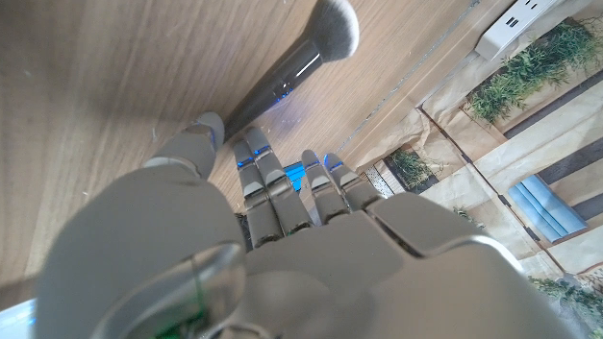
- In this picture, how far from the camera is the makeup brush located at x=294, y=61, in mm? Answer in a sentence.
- The camera sees the makeup brush located at x=294, y=61 at a depth of 136 millimetres.
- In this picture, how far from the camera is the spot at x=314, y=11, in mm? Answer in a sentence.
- The camera sees the spot at x=314, y=11 at a depth of 131 millimetres.
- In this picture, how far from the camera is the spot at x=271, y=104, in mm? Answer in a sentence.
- The camera sees the spot at x=271, y=104 at a depth of 147 millimetres.
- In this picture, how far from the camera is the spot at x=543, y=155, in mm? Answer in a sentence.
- The camera sees the spot at x=543, y=155 at a depth of 450 millimetres.
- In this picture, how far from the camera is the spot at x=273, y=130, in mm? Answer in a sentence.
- The camera sees the spot at x=273, y=130 at a depth of 201 millimetres.
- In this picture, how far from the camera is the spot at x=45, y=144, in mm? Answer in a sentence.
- The camera sees the spot at x=45, y=144 at a depth of 90 millimetres.
